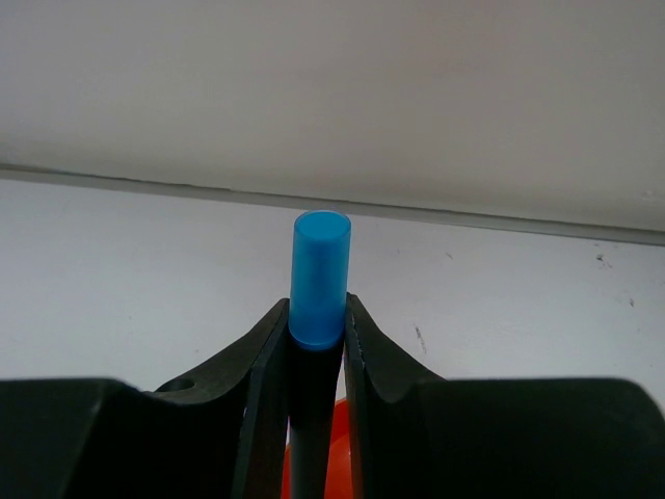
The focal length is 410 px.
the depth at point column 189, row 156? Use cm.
Roughly 43.6 centimetres
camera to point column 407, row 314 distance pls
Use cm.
Roughly 34.3 centimetres
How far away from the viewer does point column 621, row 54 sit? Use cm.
Roughly 26.6 centimetres
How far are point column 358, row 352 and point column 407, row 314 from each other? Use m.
Roughly 0.259 metres
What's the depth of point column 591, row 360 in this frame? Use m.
Roughly 0.309 metres
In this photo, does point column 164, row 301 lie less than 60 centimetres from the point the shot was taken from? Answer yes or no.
Yes
